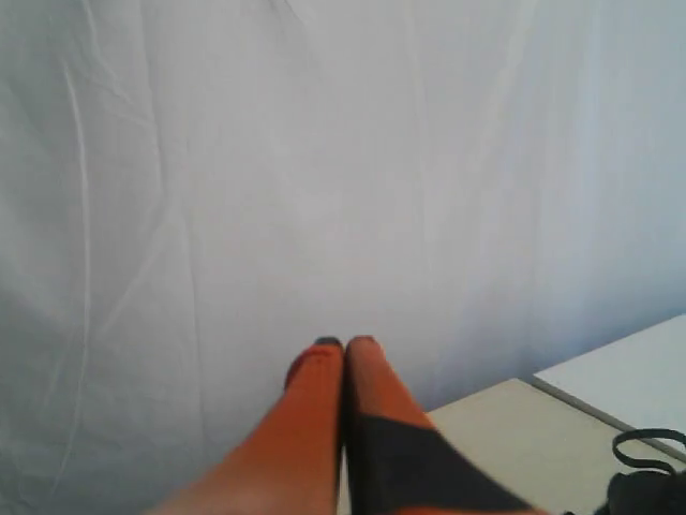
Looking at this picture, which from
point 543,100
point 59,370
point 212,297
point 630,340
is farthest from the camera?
point 630,340

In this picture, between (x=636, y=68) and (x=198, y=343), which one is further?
(x=636, y=68)

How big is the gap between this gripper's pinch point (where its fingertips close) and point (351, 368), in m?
0.02

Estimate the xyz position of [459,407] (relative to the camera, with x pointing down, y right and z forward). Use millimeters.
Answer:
(311, 210, 948)

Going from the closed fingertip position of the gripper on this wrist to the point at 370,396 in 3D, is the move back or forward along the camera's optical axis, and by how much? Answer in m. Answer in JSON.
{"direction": "back", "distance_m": 0.031}

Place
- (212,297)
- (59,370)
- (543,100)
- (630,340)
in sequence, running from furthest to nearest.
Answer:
1. (630,340)
2. (543,100)
3. (212,297)
4. (59,370)

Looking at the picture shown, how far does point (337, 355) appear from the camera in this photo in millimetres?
104

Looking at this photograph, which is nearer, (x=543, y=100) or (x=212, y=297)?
(x=212, y=297)

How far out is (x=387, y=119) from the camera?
793 millimetres

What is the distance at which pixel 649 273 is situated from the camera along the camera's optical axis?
4.404 feet

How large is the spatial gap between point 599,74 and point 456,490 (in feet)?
3.67

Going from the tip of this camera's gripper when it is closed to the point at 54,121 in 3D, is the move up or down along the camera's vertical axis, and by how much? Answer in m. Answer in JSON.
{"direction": "up", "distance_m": 0.151}

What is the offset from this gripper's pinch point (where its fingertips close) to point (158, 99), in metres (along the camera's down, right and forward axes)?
(-0.188, -0.216, 0.498)

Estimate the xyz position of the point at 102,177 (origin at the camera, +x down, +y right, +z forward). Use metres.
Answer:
(-0.064, -0.276, 0.611)

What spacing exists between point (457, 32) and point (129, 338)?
64.2cm

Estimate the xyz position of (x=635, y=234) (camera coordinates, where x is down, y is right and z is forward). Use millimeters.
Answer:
(3, 694, 1261)

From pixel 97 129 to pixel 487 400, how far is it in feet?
2.58

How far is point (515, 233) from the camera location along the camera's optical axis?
1.03 m

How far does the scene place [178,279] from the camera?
2.274ft

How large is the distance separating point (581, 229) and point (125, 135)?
93.5 centimetres

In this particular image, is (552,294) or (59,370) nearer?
(59,370)

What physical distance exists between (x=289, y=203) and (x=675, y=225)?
1.10m

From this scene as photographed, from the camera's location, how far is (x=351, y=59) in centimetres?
73.0

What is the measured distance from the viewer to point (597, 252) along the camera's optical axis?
3.933 ft

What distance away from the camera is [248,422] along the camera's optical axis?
80.9cm

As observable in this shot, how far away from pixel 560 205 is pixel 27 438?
98.0 cm

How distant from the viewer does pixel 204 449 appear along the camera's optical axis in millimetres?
782
